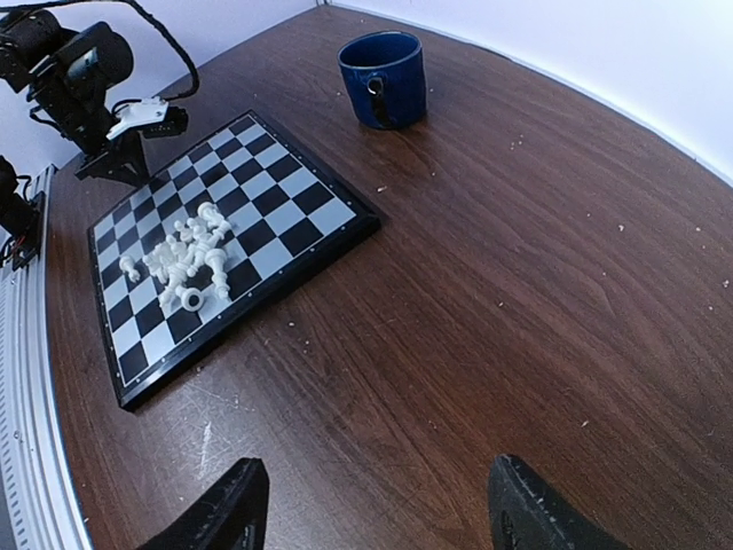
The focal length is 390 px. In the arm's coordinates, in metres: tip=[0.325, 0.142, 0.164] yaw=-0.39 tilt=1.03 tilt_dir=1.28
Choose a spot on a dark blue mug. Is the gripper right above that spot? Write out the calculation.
Dark blue mug: at (383, 71)
Going straight down, the gripper lands at: (421, 496)
Offset right in the picture ≈ 0.000 m
Offset up in the picture ≈ 0.345 m
Picture right, in the arm's axes = (cos(yaw), sin(yaw)) = (cos(-0.39), sin(-0.39)) = (0.925, -0.380)
Picture up, in the arm's axes = (-sin(yaw), cos(yaw)) = (0.380, 0.925)
Move = offset right × picture right + offset up × picture up = 0.000 × (0.925, -0.380) + 0.345 × (0.380, 0.925) = (0.131, 0.319) m
Target = tip + move = (0.325, 0.142) + (0.131, 0.319) = (0.456, 0.461) m
Distance to move = √(0.131² + 0.319²) = 0.345 m
Lined up (within 0.02 m)? 0.345 ≥ 0.02, so no
